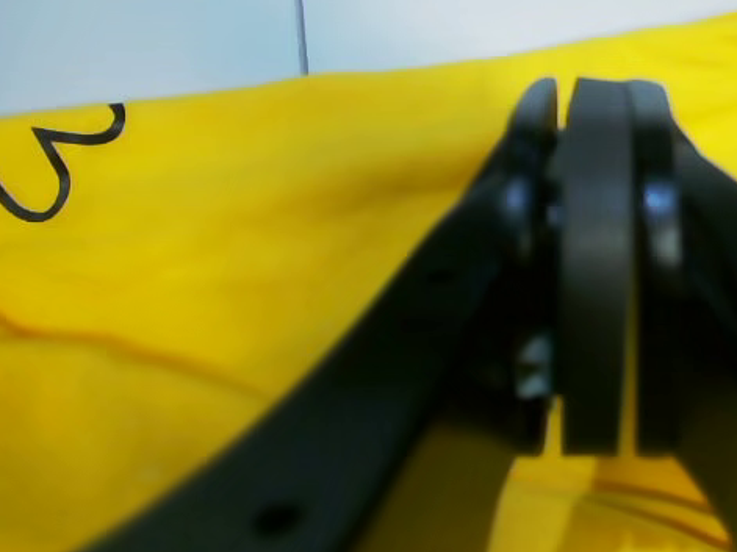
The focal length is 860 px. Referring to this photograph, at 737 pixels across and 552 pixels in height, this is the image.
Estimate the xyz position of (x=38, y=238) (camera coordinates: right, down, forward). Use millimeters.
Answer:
(-74, -10, 232)

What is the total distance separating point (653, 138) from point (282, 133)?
135 mm

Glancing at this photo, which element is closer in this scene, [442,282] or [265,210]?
[442,282]

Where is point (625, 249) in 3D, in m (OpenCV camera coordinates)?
(0.026, -0.003, 0.087)

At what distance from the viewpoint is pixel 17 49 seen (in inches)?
9.94

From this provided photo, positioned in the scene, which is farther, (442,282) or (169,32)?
(169,32)

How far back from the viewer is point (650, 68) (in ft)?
0.651

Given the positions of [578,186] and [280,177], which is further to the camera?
[280,177]

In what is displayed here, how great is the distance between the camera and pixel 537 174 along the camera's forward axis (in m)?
0.096

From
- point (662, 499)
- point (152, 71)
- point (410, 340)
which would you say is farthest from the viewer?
point (152, 71)

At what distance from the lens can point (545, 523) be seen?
182mm

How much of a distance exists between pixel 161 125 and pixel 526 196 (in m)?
0.154

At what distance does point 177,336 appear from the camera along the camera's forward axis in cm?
21.6

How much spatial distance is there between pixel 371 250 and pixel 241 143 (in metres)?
0.043

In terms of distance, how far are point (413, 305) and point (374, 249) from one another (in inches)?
4.92

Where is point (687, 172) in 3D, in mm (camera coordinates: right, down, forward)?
(36, -12, 93)

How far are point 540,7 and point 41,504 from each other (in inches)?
6.36

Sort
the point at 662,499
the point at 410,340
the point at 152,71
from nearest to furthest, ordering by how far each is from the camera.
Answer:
the point at 410,340, the point at 662,499, the point at 152,71

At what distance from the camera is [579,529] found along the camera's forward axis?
0.591 ft

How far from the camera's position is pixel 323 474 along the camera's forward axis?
66 millimetres

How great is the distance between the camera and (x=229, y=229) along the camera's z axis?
8.60 inches

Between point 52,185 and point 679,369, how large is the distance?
18.3 cm

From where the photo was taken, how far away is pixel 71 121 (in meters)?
0.239
